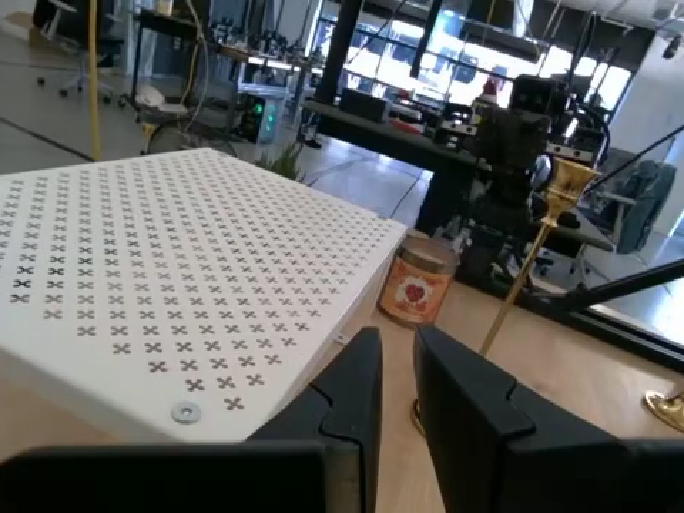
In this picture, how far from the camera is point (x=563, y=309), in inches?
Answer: 26.9 inches, roughly.
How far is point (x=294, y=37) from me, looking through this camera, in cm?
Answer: Roughly 444.3 centimetres.
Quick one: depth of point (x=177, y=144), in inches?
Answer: Point (x=177, y=144) sits about 97.9 inches away.
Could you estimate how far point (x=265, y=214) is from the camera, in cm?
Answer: About 33.9 centimetres from the camera.
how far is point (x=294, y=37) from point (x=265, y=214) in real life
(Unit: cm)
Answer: roughly 461.5 centimetres
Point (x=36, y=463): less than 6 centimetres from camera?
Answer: Yes.
